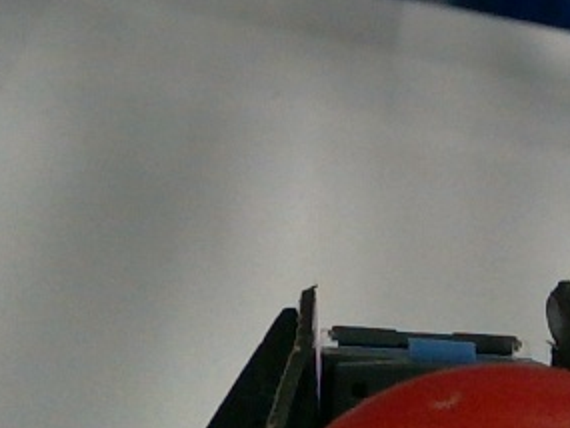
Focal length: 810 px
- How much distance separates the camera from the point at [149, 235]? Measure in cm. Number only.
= 30.6
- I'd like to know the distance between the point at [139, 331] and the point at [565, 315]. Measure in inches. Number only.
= 8.5
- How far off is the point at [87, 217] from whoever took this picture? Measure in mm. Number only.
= 307
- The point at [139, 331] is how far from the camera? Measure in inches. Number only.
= 11.3
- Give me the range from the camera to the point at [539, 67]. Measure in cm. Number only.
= 36.2
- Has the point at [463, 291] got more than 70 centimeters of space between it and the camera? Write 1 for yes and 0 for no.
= 0
